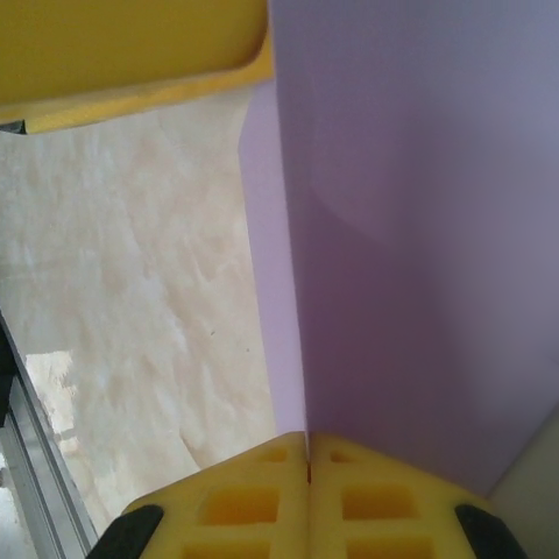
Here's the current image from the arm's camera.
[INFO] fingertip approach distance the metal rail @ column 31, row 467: 12 centimetres
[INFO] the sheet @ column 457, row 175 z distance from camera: 8 centimetres
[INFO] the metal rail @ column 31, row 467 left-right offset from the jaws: 15 centimetres left
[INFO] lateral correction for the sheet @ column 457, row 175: right
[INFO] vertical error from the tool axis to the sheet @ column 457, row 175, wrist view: 5 centimetres up
